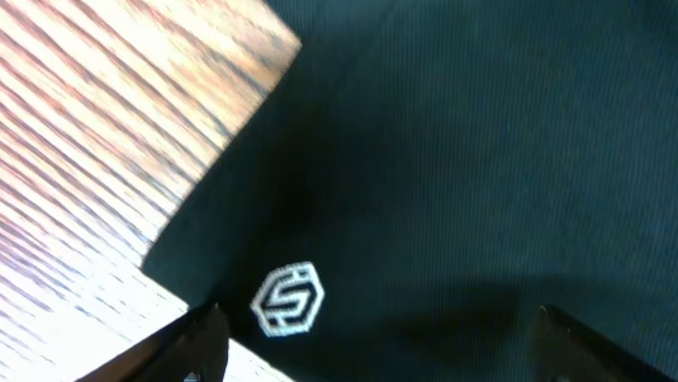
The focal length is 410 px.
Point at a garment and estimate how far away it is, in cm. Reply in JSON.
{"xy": [505, 152], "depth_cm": 10.7}
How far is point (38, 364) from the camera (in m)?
0.109
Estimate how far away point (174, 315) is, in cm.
11.0
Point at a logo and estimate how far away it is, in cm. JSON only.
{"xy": [285, 305], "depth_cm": 10.7}
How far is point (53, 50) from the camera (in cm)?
10.3
